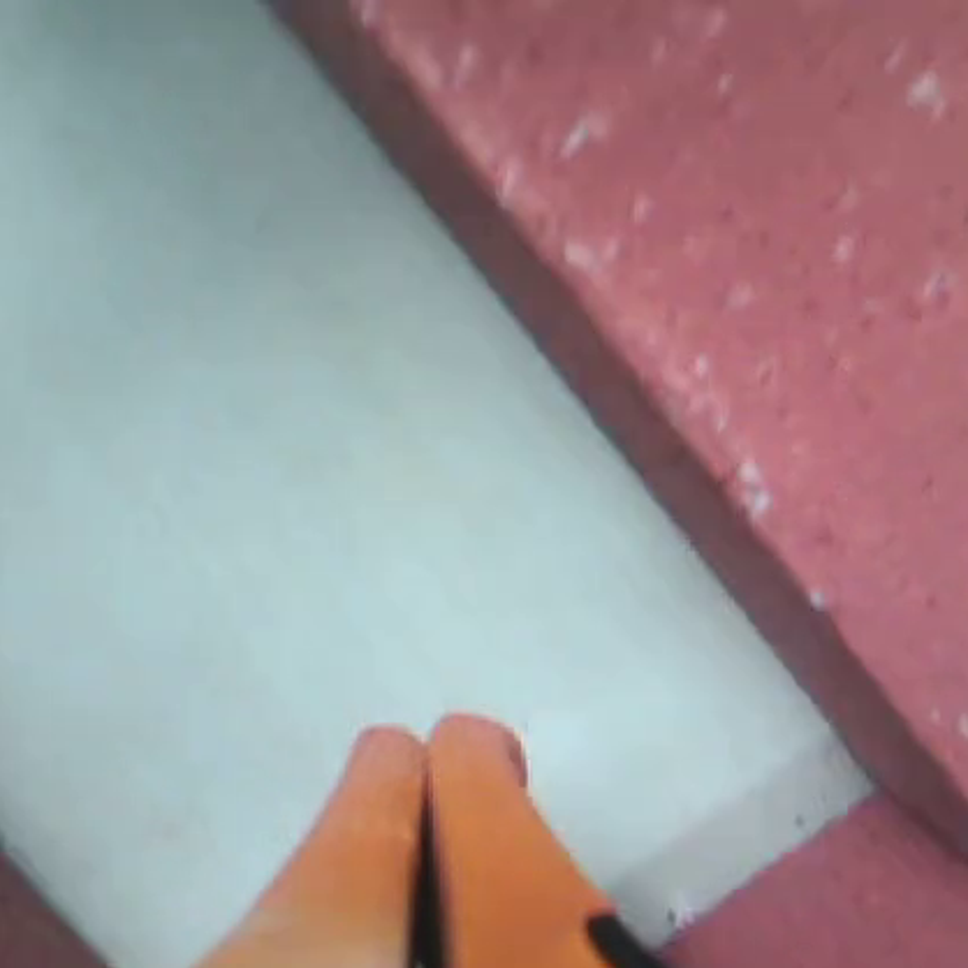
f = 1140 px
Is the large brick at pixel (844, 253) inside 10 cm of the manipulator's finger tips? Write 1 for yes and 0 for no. 1
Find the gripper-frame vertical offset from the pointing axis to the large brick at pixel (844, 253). 5.5 cm up
